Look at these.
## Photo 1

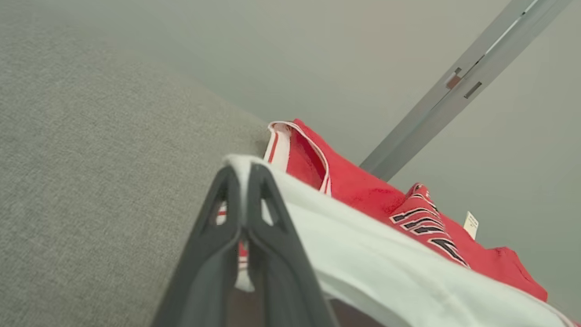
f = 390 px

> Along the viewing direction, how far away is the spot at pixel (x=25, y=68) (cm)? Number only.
26.1
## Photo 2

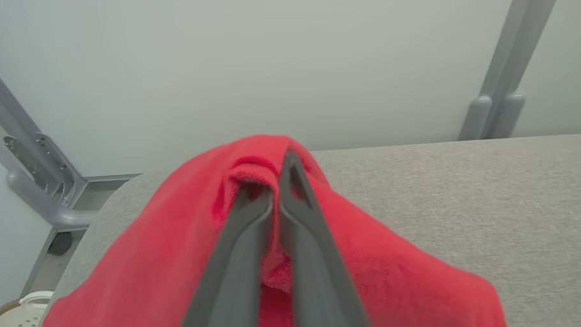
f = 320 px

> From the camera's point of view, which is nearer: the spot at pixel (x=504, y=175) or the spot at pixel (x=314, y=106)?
spot at pixel (x=504, y=175)
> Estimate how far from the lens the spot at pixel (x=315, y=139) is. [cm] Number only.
71.0
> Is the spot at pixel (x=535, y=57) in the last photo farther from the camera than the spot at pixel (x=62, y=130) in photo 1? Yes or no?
Yes
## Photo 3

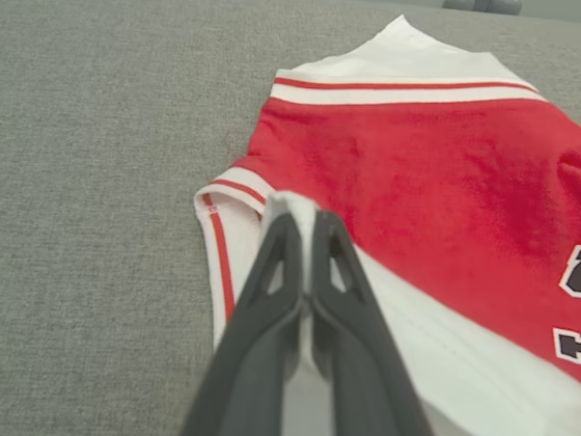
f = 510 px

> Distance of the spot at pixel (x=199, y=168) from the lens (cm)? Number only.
22.6
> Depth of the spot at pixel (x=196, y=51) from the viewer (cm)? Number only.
28.3
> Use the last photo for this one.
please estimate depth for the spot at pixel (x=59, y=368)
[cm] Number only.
17.0
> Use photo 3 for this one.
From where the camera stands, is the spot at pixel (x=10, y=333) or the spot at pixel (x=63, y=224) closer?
spot at pixel (x=10, y=333)
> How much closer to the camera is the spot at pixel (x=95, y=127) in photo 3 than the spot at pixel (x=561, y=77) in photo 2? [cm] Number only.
36.7
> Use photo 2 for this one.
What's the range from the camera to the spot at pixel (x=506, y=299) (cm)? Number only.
25.4
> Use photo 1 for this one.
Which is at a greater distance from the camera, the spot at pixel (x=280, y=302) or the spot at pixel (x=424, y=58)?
spot at pixel (x=424, y=58)
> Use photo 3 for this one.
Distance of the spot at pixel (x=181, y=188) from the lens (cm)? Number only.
21.9
